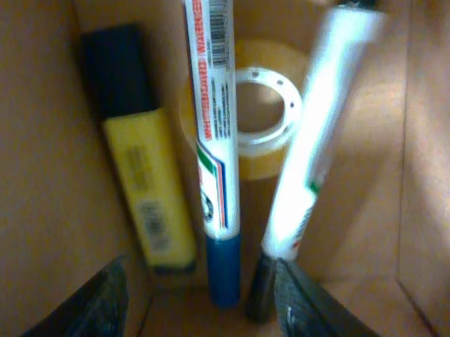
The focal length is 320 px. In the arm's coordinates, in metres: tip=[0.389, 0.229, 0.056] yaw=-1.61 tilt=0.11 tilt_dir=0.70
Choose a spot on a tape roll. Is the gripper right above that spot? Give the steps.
Tape roll: at (270, 63)
Spot straight below the gripper: (210, 214)
Offset right in the image ~ 0.022 m
Offset up in the image ~ 0.058 m
Image right, in the arm's axes = (cos(yaw), sin(yaw)) = (cos(-1.61), sin(-1.61)) = (-0.039, -0.999)
Image up, in the arm's axes = (-sin(yaw), cos(yaw)) = (0.999, -0.039)
Move = offset right * image right + offset up * image up = 0.022 * (-0.039, -0.999) + 0.058 * (0.999, -0.039) = (0.057, -0.024) m
New position = tip + move = (0.389, 0.229) + (0.057, -0.024) = (0.446, 0.205) m
Distance to move = sqrt(0.057**2 + (-0.024)**2) = 0.062 m
Lined up (within 0.02 m)? 0.062 >= 0.02, so no
